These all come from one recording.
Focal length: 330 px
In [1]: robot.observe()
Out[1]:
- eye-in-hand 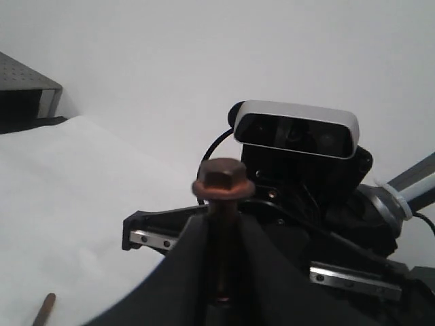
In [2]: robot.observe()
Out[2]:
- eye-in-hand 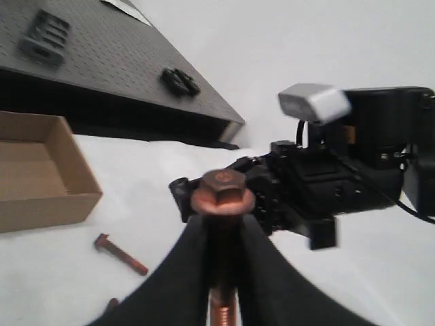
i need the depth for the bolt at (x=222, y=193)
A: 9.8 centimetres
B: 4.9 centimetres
A
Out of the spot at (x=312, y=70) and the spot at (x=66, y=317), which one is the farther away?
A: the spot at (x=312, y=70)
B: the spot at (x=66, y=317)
A
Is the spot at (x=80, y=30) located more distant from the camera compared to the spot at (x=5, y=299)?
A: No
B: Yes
B
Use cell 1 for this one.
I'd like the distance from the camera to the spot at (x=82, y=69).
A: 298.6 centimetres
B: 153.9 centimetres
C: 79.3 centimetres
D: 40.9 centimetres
C
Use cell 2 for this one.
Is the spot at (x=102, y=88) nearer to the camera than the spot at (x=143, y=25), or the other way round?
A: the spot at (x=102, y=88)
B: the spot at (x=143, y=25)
A
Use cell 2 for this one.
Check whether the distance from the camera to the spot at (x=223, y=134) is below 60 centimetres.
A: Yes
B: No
B
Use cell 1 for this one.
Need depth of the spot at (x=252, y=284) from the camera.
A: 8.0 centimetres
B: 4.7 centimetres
A
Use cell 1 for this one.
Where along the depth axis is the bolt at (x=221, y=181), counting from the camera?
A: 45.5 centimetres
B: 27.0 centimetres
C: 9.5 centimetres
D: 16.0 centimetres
C
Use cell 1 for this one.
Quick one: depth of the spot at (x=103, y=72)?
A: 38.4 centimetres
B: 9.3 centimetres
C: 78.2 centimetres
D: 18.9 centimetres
C
